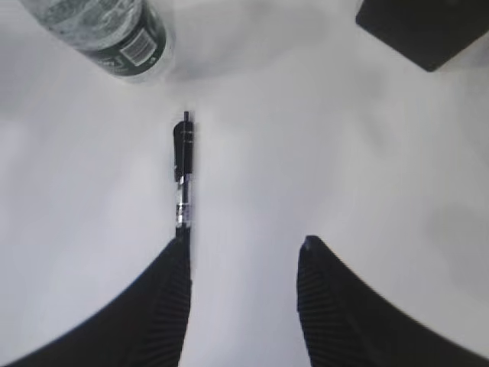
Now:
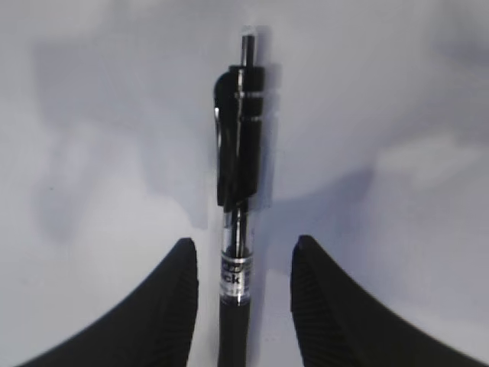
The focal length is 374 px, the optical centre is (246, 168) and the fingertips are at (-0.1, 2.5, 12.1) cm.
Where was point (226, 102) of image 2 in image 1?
[178, 135]
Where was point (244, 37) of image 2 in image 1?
[185, 112]
